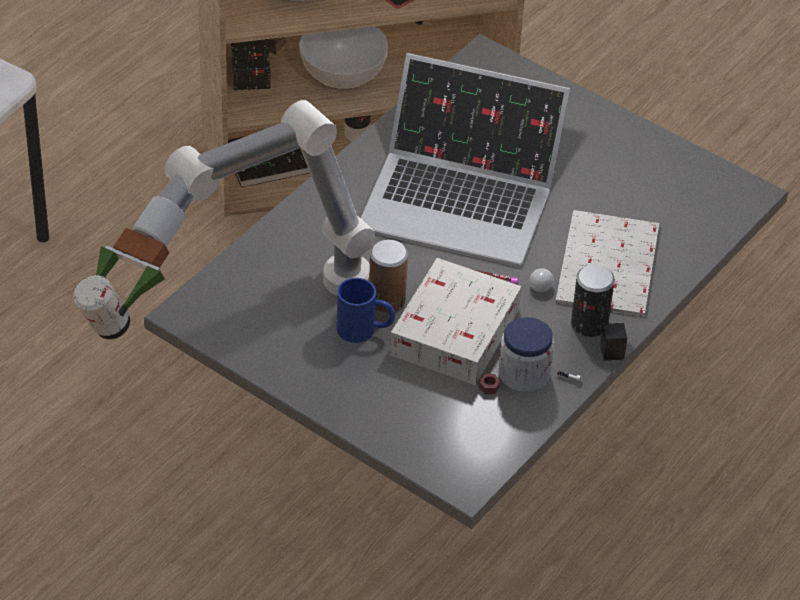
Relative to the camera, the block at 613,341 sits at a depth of 418 cm.
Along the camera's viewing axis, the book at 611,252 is 438 cm out.
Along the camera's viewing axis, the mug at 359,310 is 416 cm out.
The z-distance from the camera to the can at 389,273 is 420 cm.
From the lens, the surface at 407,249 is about 438 cm away.
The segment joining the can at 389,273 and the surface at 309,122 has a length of 37 cm.
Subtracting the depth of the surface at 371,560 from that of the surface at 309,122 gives -86 cm.
